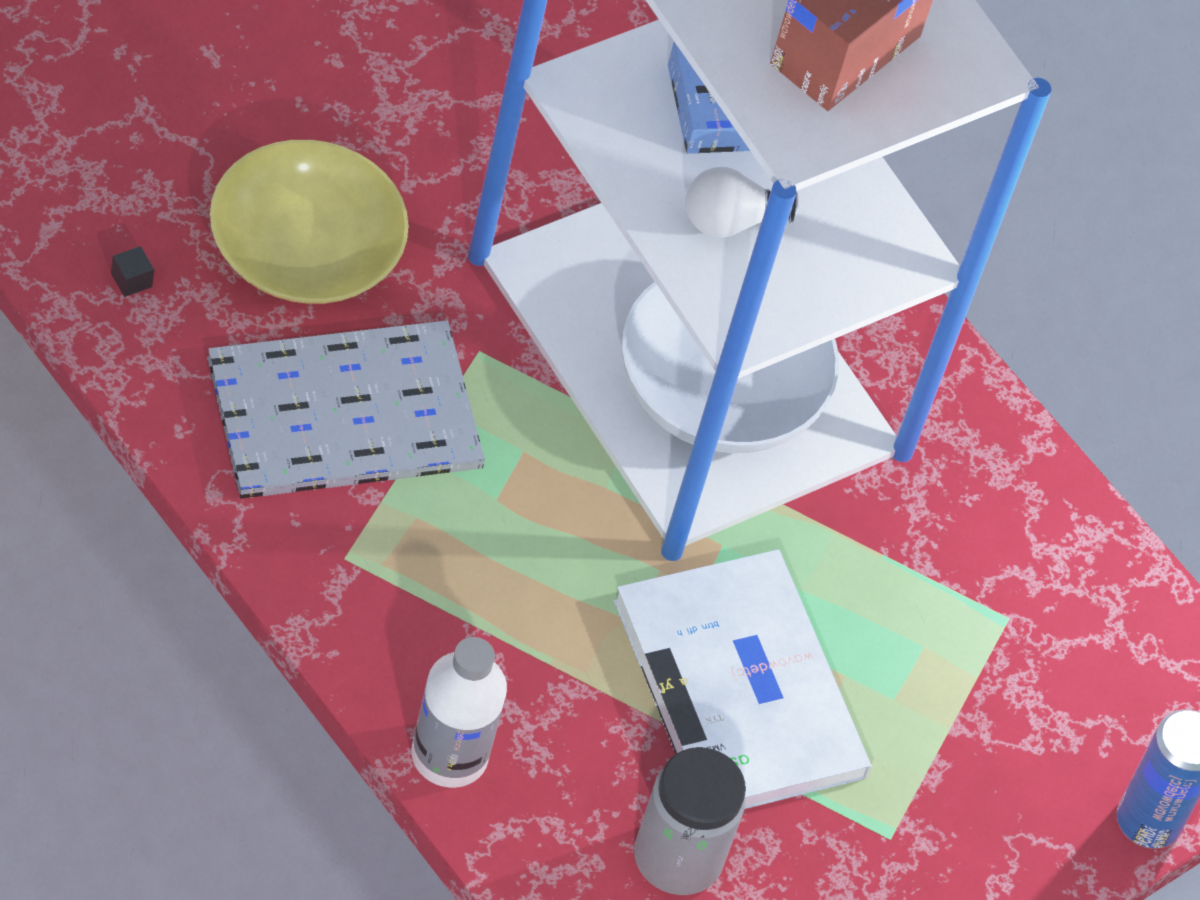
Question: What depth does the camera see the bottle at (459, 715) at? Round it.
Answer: Approx. 3.5 m

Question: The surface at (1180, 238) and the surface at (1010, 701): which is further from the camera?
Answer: The surface at (1180, 238)

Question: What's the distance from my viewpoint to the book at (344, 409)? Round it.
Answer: Approx. 3.7 m

